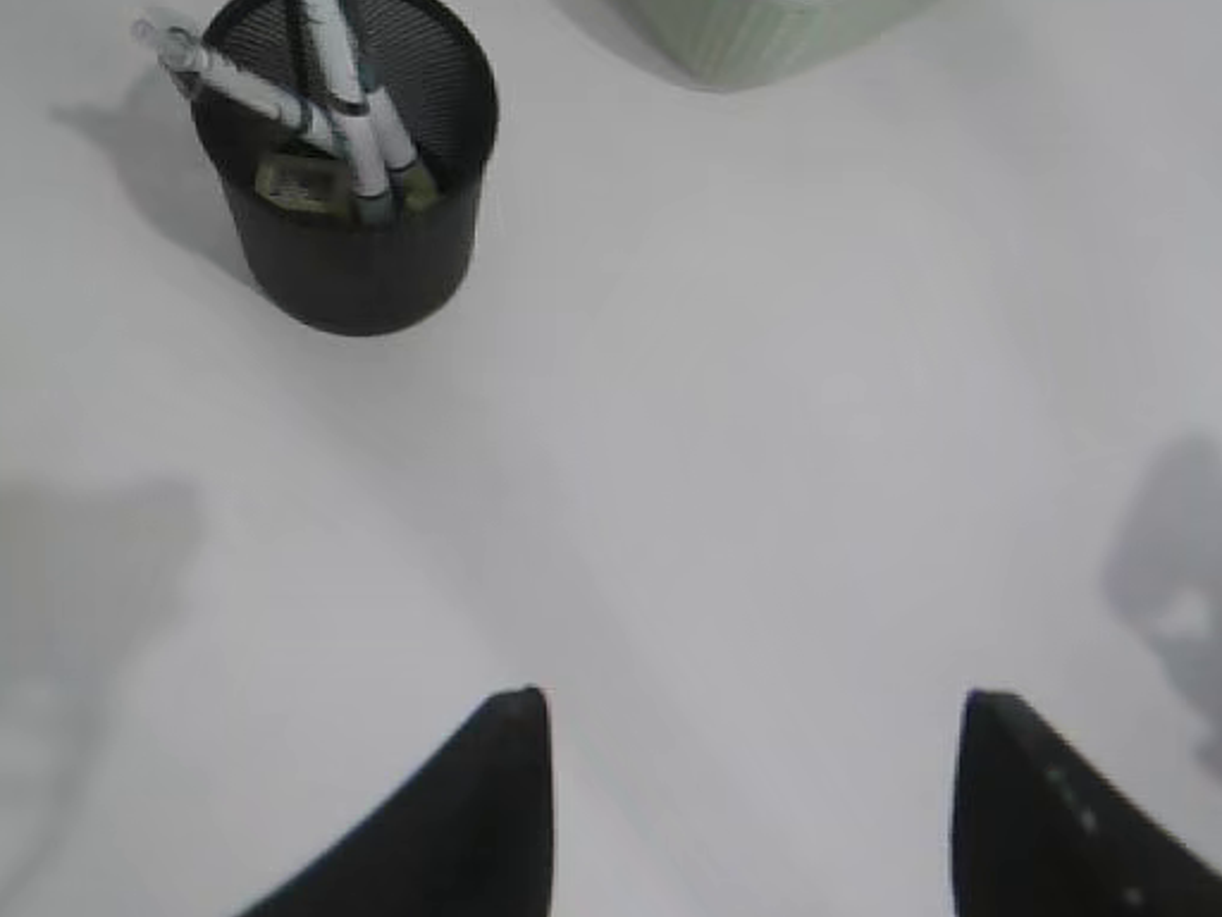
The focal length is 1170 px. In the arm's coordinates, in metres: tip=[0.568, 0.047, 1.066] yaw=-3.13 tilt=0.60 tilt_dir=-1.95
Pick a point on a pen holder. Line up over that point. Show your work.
Pen holder: pixel (349, 278)
Where the gripper would land: (524, 710)
Error right in the picture ≈ -0.062 m
Error up in the picture ≈ 0.130 m
Picture right, in the arm's axes = (cos(yaw), sin(yaw)) = (cos(-3.13), sin(-3.13)) = (-1.000, -0.012)
Picture up, in the arm's axes = (-sin(yaw), cos(yaw)) = (0.012, -1.000)
Move = error right × picture right + error up × picture up = -0.062 × (-1.000, -0.012) + 0.130 × (0.012, -1.000) = (0.064, -0.129) m
Goal = tip + move = (0.568, 0.047) + (0.064, -0.129) = (0.632, -0.082) m
Distance to move = √(0.064² + (-0.129)²) = 0.144 m
Lined up before moving (within 0.02 m)? 0.144 ≥ 0.02, so no
